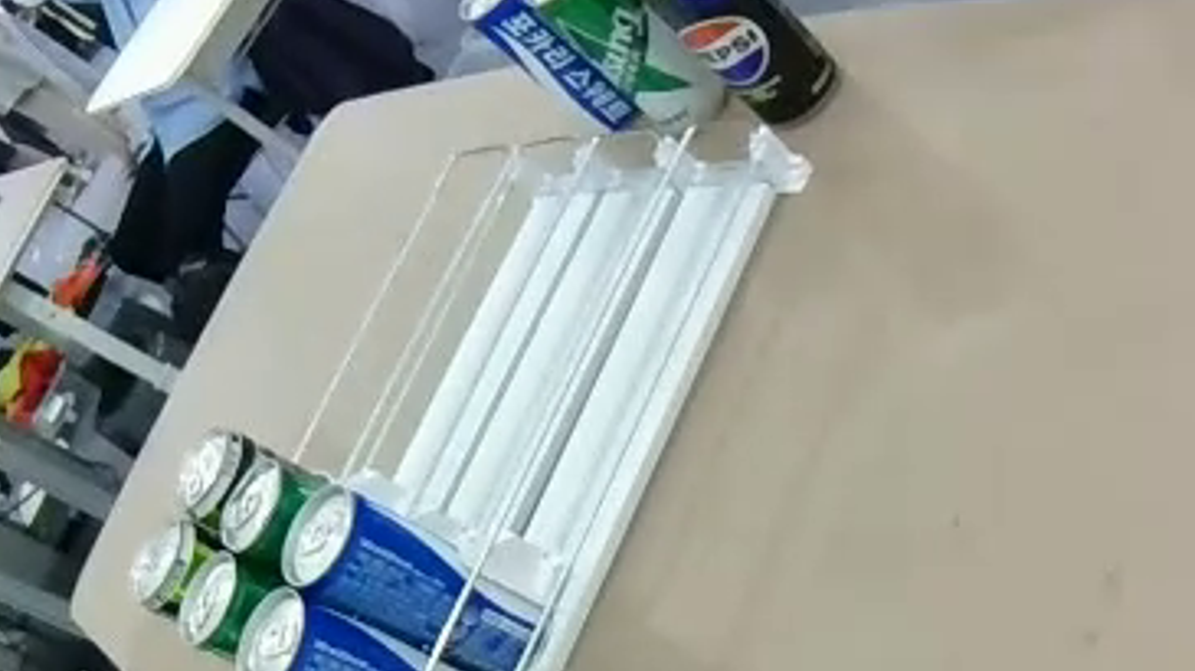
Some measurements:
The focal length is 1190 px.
- Width across the blue can at (355, 558), please. Report lengths in cm.
- ~5.1 centimeters.
- Actual length of the blue can at (355, 558), please. Report lengths in cm.
- ~13.1 centimeters.
- For the rack at (528, 400) and the blue can at (355, 558), whose distance to the camera is larger?
- The rack.
